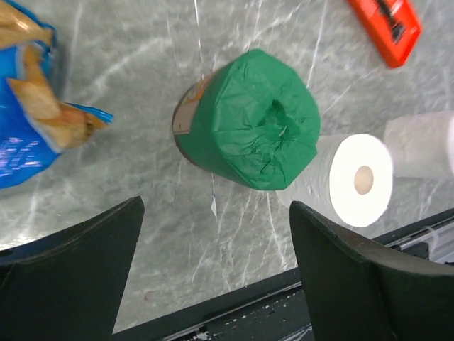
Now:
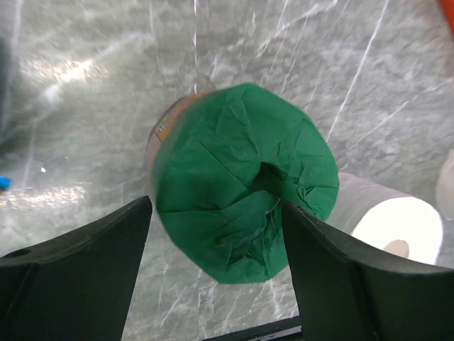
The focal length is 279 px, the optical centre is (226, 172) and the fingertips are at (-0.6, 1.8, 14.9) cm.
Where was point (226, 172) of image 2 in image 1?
[254, 102]
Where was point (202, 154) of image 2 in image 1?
[239, 90]
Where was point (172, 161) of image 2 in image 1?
[220, 96]
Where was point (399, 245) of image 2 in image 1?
[365, 172]
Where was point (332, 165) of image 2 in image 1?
[313, 103]
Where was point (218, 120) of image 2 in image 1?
[245, 68]
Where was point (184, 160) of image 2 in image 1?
[228, 94]
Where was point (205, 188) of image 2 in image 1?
[242, 113]
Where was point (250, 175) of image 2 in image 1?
[267, 105]
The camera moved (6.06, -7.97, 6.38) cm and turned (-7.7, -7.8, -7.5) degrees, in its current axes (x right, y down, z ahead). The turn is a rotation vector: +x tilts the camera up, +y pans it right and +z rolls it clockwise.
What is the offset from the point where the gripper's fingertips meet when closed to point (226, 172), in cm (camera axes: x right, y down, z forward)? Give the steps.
Same point in image 1: (254, 102)
Lens distortion: small
Corrected for the turn = (254, 102) rotated by (7.7, 7.8, 7.5) degrees = (307, 65)
Shift in y = 65 − 172 = -107 px
Pixels from centre = 65 − 172 = -107 px
Depth = (focal length × move down − pixels from centre × move ahead) / shift = (279 × (-7.97) − (-107) × 6.38) / (-107) = (-2223.63 − (-682.66)) / (-107) = -1540.97 / (-107) = 14.4 cm
Right of the camera = (x − centre x) × depth / focal length = (226 − 226) × 14.4 / 279 = 0.0 cm
Down from the camera = (y − centre y) × depth / focal length = (172 − 172) × 14.4 / 279 = 0.0 cm
Offset = (right, down, depth) − fingertips = (0.0, 0.0, 14.4) − (-0.6, 1.8, 14.9) = (0.6, -1.8, -0.5) cm
Between the fingers? maybe
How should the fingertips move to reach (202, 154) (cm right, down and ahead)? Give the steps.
Same point in image 1: (239, 90)
Lens distortion: small
Corrected for the turn = (239, 90) rotated by (7.7, 7.8, 7.5) degrees = (293, 51)
Shift in y = 51 − 154 = -103 px
Pixels from centre = 51 − 172 = -121 px
Depth = (focal length × move down − pixels from centre × move ahead) / shift = (279 × (-7.97) − (-121) × 6.38) / (-103) = (-2223.63 − (-771.98)) / (-103) = -1451.65 / (-103) = 14.1 cm
Right of the camera = (x − centre x) × depth / focal length = (202 − 226) × 14.1 / 279 = -1.2 cm
Down from the camera = (y − centre y) × depth / focal length = (154 − 172) × 14.1 / 279 = -0.9 cm
Offset = (right, down, depth) − fingertips = (-1.2, -0.9, 14.1) − (-0.6, 1.8, 14.9) = (-0.6, -2.7, -0.8) cm
Between the fingers? no
